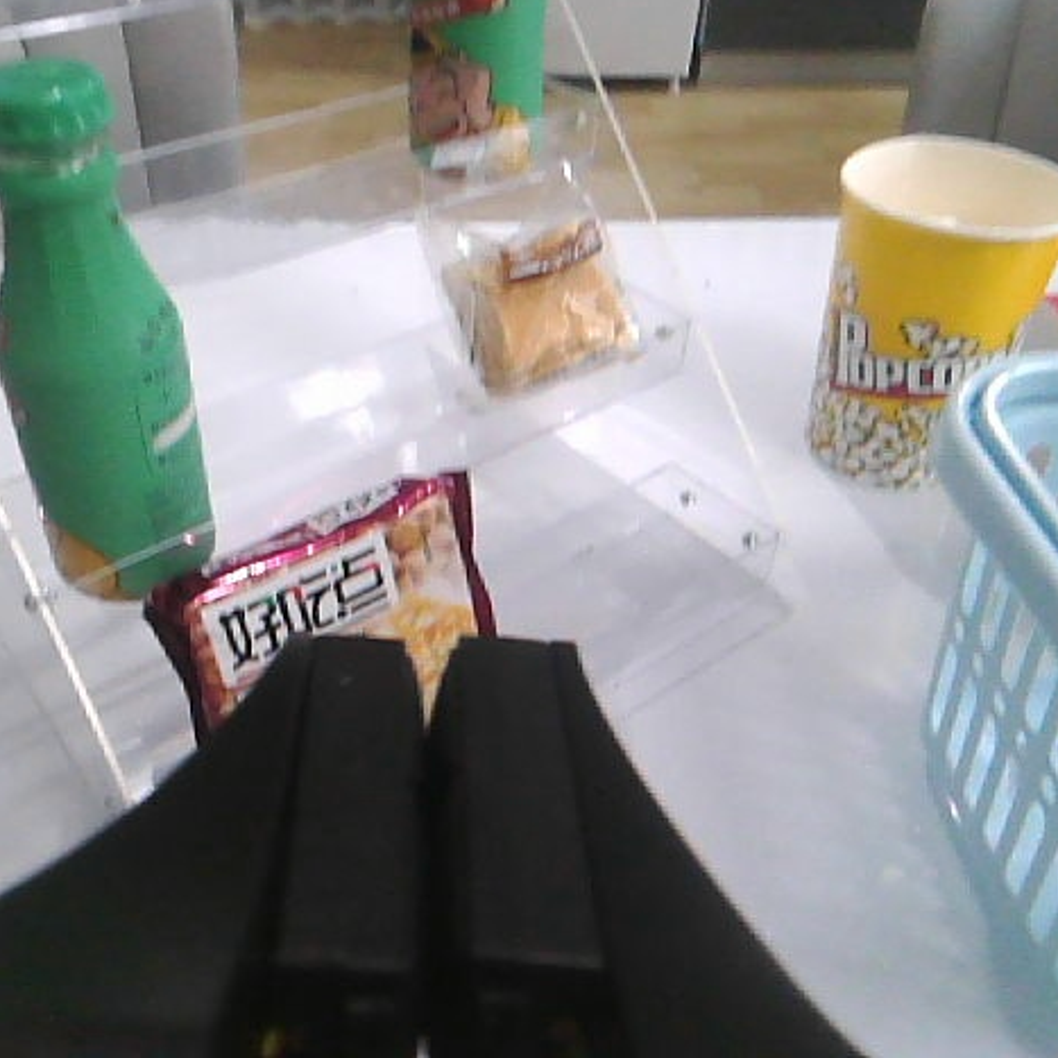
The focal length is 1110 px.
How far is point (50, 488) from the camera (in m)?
0.410
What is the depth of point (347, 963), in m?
0.071
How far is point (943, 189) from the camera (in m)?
0.616
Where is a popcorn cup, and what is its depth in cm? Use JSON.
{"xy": [952, 309], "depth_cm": 56.4}
